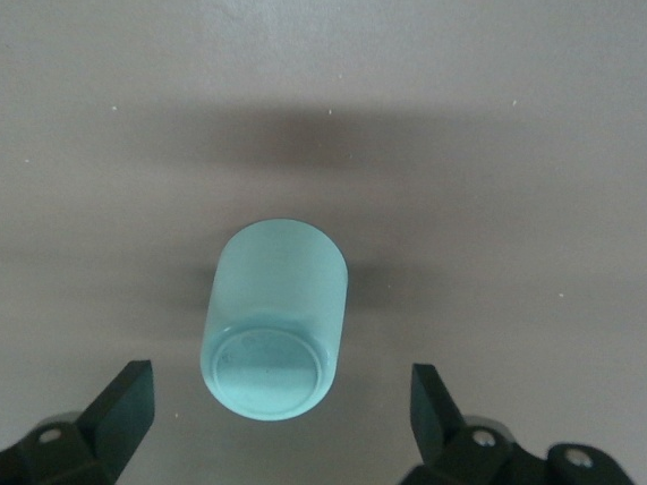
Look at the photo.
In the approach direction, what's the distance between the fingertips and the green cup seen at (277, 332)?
1.2 centimeters
